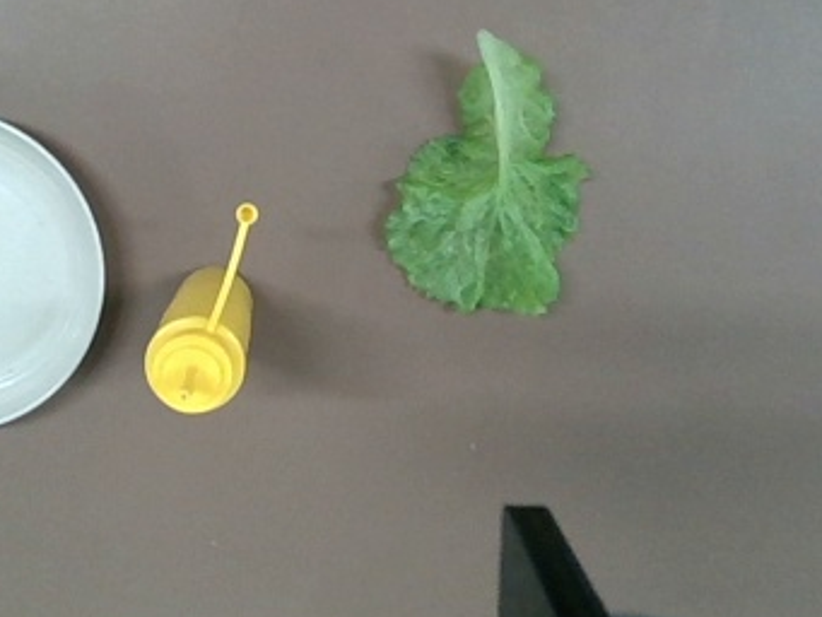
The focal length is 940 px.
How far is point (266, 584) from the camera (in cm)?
60.3
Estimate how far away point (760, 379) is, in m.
0.586
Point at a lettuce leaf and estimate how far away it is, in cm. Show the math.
Pixel: (488, 213)
Edge pixels: (444, 302), (554, 101)
Span in pixels = √((554 − 444)² + (302 − 101)²) = 229 px
True span ≈ 13.8 cm
Depth = focal length × true span / span in pixels = 940 × 13.8 / 229 = 56.6 cm
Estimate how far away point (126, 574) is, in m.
0.604
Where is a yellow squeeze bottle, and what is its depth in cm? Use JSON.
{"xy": [198, 353], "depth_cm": 43.3}
